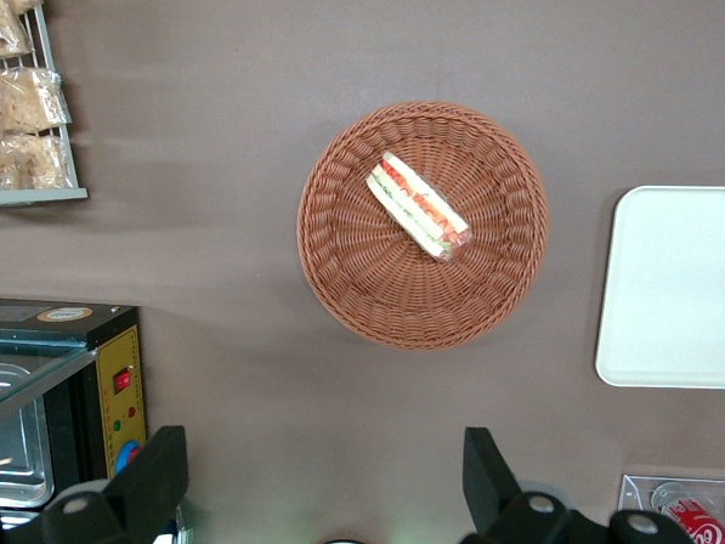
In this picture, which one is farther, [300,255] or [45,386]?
[300,255]

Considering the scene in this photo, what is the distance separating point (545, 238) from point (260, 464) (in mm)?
513

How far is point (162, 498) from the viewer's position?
0.13 m

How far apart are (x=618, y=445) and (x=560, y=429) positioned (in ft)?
0.28

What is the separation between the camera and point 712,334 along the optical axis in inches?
24.21

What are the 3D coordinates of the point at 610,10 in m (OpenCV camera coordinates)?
(0.286, -0.302, 0.547)

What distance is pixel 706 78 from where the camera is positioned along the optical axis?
556mm

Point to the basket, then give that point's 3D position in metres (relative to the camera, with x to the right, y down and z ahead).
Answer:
(361, 277), at (-0.002, 0.007, 0.614)

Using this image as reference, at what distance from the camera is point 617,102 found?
0.57m

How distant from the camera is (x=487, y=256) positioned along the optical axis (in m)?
0.60

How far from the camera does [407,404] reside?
2.176 feet

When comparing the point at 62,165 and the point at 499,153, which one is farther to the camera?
the point at 62,165

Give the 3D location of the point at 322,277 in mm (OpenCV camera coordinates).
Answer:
(-50, 7, 586)

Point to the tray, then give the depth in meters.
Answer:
(683, 290), 0.606 meters

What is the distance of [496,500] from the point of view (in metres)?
0.11

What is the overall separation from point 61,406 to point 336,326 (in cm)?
34.3

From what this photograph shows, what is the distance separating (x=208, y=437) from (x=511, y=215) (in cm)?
53.1

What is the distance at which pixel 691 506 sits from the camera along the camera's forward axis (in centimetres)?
64.1

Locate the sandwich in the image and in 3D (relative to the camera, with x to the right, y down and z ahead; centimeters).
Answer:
(418, 207), at (6.0, -7.0, 50.8)
